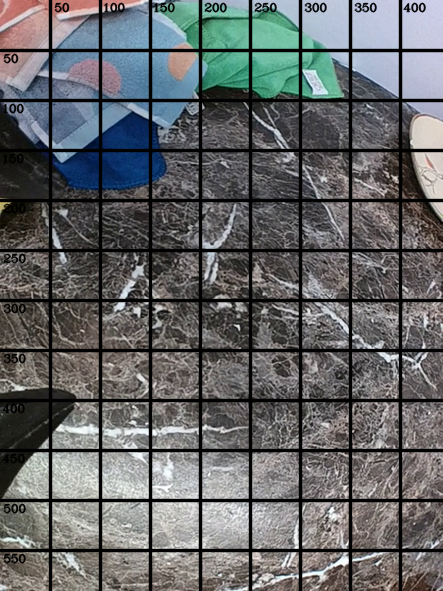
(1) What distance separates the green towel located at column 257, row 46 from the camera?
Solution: 26.5 centimetres
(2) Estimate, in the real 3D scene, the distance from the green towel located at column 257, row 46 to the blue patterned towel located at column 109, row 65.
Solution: 16.1 centimetres
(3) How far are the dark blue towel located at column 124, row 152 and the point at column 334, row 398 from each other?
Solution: 26.9 centimetres
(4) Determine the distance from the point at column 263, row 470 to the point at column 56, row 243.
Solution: 24.0 centimetres
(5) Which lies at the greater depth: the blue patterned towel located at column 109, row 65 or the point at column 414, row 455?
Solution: the point at column 414, row 455
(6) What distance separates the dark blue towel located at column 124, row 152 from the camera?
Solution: 23.4 centimetres
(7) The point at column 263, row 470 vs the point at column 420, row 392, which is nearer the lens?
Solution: the point at column 263, row 470
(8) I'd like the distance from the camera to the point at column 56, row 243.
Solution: 21.9 centimetres
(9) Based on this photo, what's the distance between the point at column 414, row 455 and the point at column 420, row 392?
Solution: 6.9 centimetres
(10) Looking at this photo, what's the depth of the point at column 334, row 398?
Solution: 24.7 centimetres
